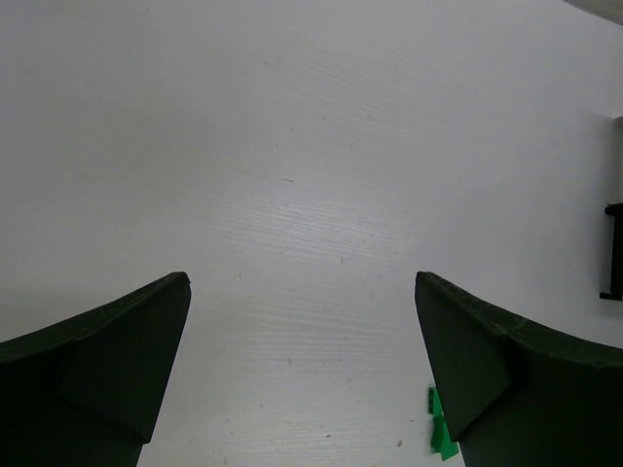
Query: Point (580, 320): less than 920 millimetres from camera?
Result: Yes
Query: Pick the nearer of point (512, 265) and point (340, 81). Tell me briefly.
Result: Of point (512, 265) and point (340, 81), the camera is closer to point (340, 81).
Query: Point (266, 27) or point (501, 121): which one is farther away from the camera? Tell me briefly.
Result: Seen from the camera, of point (266, 27) and point (501, 121) the further one is point (501, 121).
